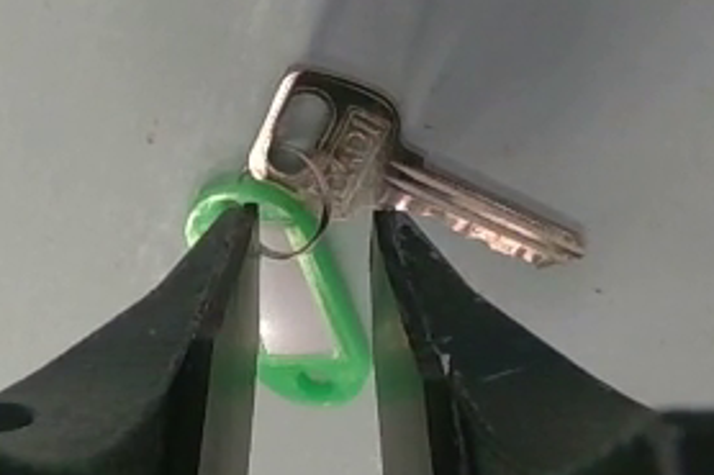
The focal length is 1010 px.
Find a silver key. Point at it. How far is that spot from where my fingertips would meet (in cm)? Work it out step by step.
Where the fingertips would meet: pixel (313, 227), depth ~ 14.9 cm
Silver key: pixel (353, 160), depth ~ 15.8 cm
Ahead = object depth - fingertip depth = 15.8 - 14.9 = 0.9 cm
Right of the fingertips ~ 0.6 cm
Down from the fingertips ~ -1.0 cm
Straight-line distance = sqrt(ahead**2 + right**2 + down**2) = sqrt(0.9**2 + 0.6**2 + (-1.0)**2) = 1.5 cm
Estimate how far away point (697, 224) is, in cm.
15.1
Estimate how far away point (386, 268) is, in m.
0.12
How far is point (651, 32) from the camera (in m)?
0.14
